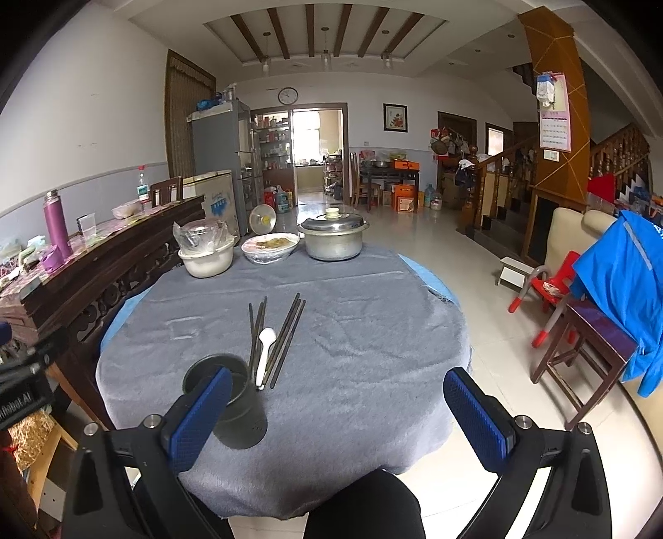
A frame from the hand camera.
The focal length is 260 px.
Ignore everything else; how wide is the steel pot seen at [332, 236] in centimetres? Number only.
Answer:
19.7
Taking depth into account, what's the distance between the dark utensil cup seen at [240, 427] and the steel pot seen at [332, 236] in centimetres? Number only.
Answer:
56.2
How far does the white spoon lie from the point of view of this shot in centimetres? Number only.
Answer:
44.5
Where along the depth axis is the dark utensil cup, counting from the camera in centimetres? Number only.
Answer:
24.2
